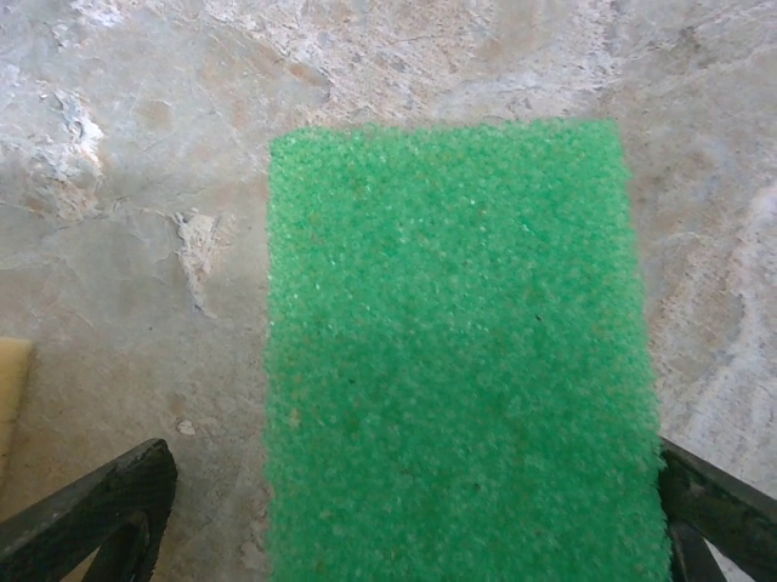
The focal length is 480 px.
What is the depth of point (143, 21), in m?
0.119
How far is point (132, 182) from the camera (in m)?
0.111
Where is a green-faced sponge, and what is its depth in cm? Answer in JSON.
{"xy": [461, 352], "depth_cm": 9.0}
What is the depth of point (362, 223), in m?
0.099
